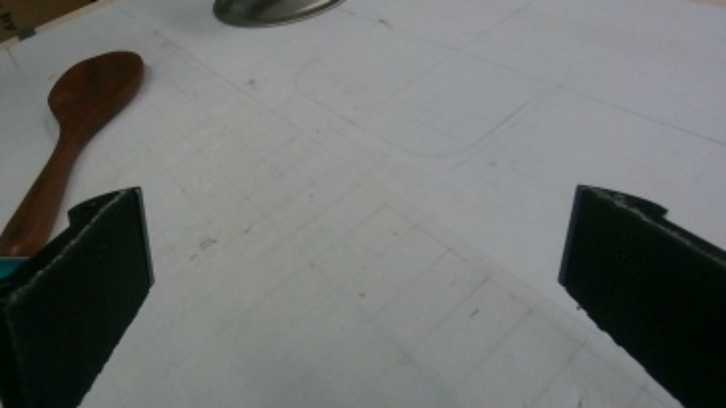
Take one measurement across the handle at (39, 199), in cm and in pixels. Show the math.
Actual size: about 2.0 cm
Endpoints: (28, 192), (57, 210)
Size in the image = sqrt((57 - 28)^2 + (210 - 192)^2) = 34 px
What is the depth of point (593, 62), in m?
0.260
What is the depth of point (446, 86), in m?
0.271
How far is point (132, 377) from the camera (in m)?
0.176
